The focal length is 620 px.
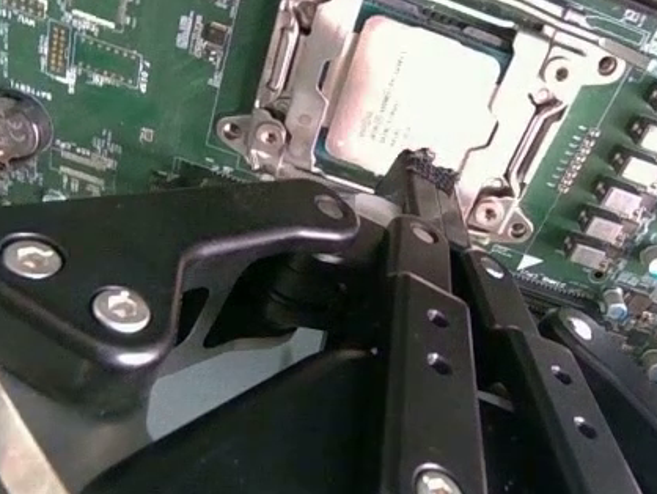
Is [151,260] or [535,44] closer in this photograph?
[151,260]

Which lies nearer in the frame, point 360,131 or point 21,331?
point 21,331

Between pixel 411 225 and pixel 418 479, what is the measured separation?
2.53 inches

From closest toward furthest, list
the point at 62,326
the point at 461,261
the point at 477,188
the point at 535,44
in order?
the point at 62,326 < the point at 461,261 < the point at 535,44 < the point at 477,188

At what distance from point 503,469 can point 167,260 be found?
5.2cm

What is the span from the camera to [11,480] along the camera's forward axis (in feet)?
0.230

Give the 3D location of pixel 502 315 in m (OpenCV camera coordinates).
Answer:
(0.030, 0.012, 0.107)

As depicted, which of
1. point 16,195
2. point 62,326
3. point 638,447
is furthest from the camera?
point 16,195

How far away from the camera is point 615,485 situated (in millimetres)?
74

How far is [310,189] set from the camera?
118mm

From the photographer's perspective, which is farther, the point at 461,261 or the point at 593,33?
the point at 593,33

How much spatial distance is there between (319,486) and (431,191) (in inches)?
3.58

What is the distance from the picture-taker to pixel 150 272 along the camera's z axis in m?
0.080

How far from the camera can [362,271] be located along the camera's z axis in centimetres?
11.4

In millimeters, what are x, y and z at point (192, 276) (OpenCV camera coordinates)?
(-19, 4, 88)

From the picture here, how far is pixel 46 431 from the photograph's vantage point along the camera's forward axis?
6.8 centimetres

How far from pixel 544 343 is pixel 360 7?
10.3 cm

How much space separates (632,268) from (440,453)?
15.5 centimetres

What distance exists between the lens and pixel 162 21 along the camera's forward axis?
17.7cm

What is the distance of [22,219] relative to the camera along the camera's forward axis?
0.258 feet

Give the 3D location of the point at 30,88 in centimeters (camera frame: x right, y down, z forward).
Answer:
(-9.1, -4.8, 19.4)

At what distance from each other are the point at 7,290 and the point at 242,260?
0.116 ft

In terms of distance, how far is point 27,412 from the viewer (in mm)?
69
